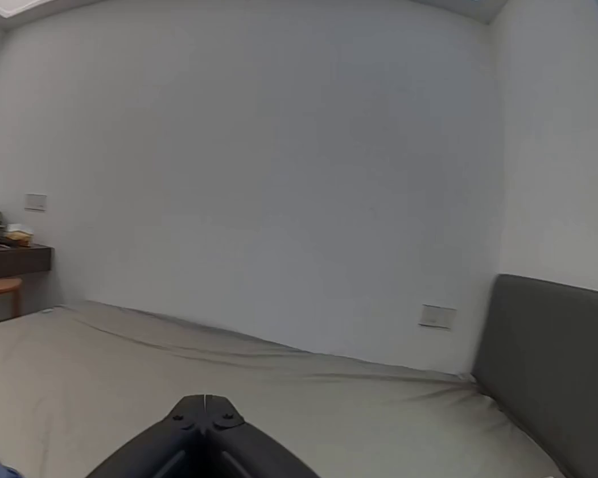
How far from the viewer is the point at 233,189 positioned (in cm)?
142.5

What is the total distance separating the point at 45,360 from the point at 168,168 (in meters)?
1.02

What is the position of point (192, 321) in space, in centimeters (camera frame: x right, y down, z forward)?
(-49.2, 38.8, 141.7)

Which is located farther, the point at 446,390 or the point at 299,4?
the point at 299,4

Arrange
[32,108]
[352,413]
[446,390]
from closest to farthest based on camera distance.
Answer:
[352,413] < [446,390] < [32,108]

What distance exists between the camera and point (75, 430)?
1.609 ft

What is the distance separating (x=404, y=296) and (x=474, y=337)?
44.7 cm

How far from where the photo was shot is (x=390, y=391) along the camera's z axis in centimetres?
111.4

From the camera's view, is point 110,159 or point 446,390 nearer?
point 446,390

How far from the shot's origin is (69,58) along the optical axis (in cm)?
141.4

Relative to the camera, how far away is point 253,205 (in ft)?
4.68

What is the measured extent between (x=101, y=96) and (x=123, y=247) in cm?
86.5

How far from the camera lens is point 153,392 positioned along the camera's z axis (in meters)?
0.76

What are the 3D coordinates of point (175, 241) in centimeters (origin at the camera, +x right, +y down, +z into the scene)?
(-57.0, 0.8, 142.1)

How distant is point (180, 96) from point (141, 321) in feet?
3.64

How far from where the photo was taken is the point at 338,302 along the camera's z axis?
1423 mm

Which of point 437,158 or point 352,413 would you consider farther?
point 437,158

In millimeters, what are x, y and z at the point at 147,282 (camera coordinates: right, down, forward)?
(-722, 208, 1419)

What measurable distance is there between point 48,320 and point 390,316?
1492 millimetres

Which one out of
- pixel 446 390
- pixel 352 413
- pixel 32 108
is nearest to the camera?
pixel 352 413

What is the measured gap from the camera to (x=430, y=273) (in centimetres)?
142.8

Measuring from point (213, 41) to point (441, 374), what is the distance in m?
1.95

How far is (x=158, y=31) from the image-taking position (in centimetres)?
142.7
